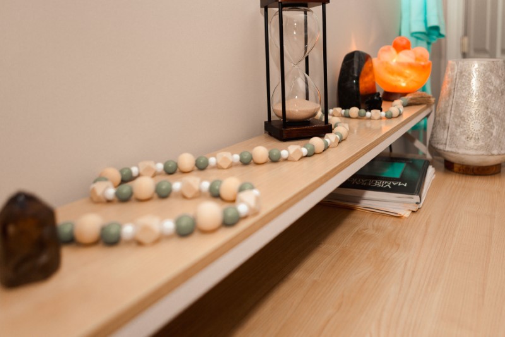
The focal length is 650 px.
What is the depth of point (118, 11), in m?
0.99
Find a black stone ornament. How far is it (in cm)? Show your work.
Position in the image: (358, 83)
Edge pixels: (353, 51), (361, 108)
Span in the image = √((361 − 353)² + (108 − 51)²) = 58 px
Actual span ≈ 13.2 cm
Depth = focal length × actual span / span in the image = 650 × 13.2 / 58 = 147.9 cm
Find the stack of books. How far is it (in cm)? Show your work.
Position in the image: (386, 186)
Edge pixels: (321, 202), (433, 176)
Span in the image = √((433 − 321)² + (202 − 176)²) = 115 px
Actual span ≈ 24.1 cm
Depth = focal length × actual span / span in the image = 650 × 24.1 / 115 = 136.2 cm
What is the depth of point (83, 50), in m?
0.95
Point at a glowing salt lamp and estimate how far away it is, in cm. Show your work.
Position in the image: (401, 68)
Edge pixels: (382, 98), (417, 47)
Span in the image = √((417 − 382)² + (98 − 47)²) = 62 px
Actual span ≈ 15.7 cm
Depth = focal length × actual span / span in the image = 650 × 15.7 / 62 = 164.6 cm
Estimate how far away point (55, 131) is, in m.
0.93
